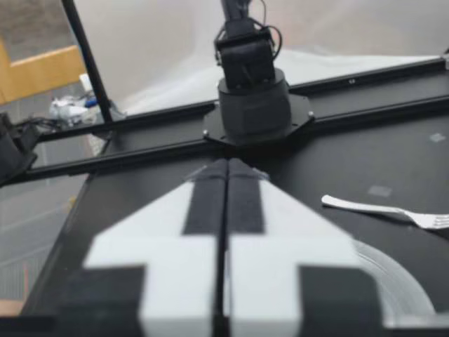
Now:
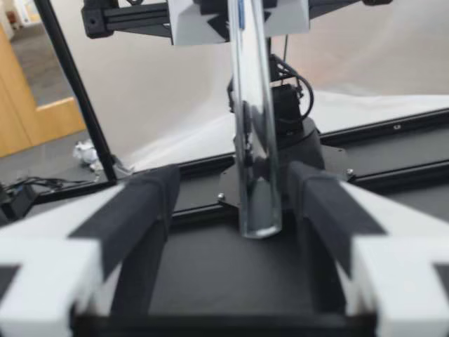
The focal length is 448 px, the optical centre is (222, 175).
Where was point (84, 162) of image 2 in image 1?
[61, 118]
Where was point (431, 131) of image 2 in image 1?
[380, 85]
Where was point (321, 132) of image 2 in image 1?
[290, 84]
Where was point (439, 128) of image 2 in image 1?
[386, 82]
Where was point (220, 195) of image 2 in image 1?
[205, 132]
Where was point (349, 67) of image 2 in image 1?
[315, 28]
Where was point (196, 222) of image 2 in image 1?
[185, 154]
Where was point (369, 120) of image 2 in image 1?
[330, 75]
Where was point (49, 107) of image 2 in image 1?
[23, 62]
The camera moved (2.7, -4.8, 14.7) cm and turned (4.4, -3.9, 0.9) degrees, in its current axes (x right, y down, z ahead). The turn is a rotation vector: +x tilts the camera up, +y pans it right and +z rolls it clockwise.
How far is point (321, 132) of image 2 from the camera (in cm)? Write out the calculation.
Match in image 1: (290, 84)
Lens distortion: small
Without the rotation = (290, 84) rotated by (-4.4, 3.9, -0.9) degrees = (319, 117)
Disparity in y = 117 - 132 = -15 px
Pixels from centre = 117 - 175 = -58 px
Depth = (focal length * move down - pixels from centre * move ahead) / disparity = (448 * (-4.8) - (-58) * 14.7) / (-15) = (-2150.4 - (-852.6)) / (-15) = -1297.8 / (-15) = 86.5 cm
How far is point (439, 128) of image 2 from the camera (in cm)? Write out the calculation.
Match in image 1: (386, 82)
Lens distortion: small
Without the rotation = (386, 82) rotated by (-4.4, 3.9, -0.9) degrees = (418, 113)
Disparity in x = 418 - 439 = -21 px
Pixels from centre = 418 - 222 = 196 px
Depth = (focal length * move right - pixels from centre * move ahead) / disparity = (448 * 2.7 - 196 * 14.7) / (-21) = (1209.6 - 2881.2) / (-21) = -1671.6 / (-21) = 79.6 cm
